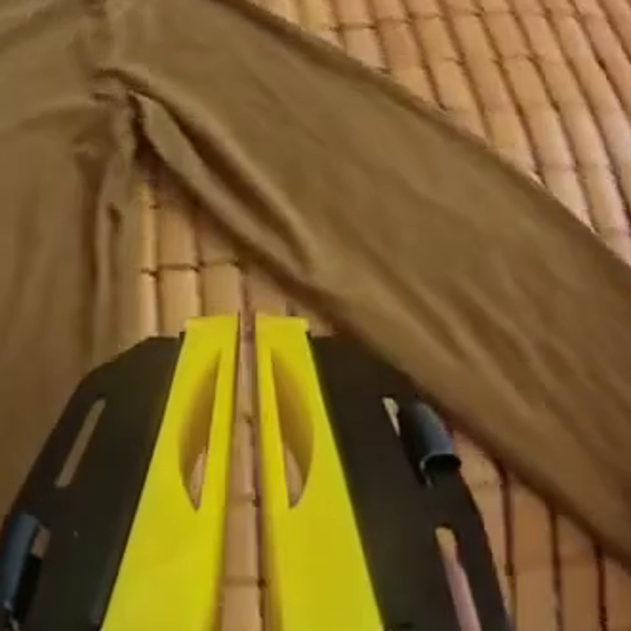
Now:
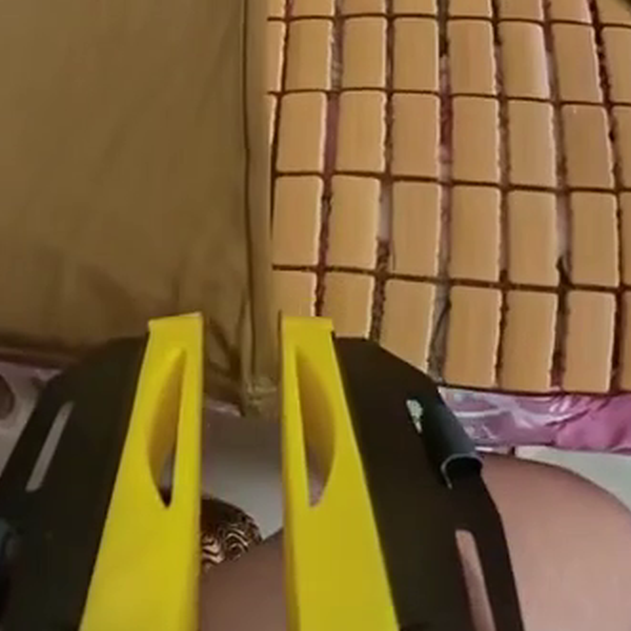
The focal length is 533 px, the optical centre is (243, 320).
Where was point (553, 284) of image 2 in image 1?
out of view
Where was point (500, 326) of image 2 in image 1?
out of view
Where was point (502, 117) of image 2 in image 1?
hidden
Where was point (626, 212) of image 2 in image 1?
out of view
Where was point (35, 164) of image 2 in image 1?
out of view
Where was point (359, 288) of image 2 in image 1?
out of view
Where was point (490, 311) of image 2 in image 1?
out of view
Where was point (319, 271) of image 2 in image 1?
out of view
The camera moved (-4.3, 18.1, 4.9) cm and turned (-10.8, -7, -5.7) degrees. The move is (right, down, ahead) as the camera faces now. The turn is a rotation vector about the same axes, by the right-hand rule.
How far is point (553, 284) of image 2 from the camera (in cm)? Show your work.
Match in image 1: out of view, so can't triangulate
Depth ~ 19.0 cm
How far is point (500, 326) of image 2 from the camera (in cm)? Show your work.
Match in image 1: out of view, so can't triangulate
Depth ~ 19.7 cm
